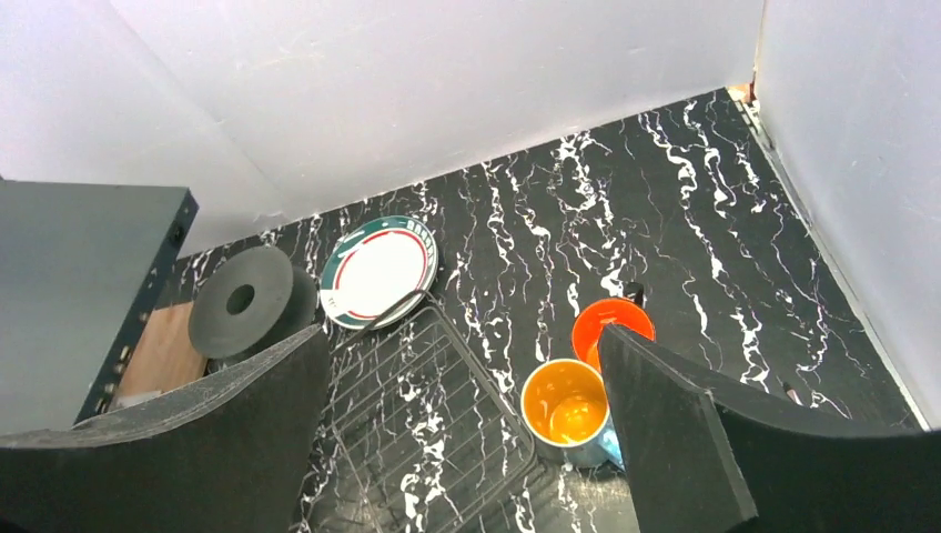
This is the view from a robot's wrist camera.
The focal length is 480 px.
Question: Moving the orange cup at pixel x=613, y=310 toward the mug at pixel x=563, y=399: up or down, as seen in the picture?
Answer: Down.

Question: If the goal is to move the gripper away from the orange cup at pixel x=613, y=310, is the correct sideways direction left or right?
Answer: Left.

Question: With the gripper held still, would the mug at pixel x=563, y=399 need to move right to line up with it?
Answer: No.

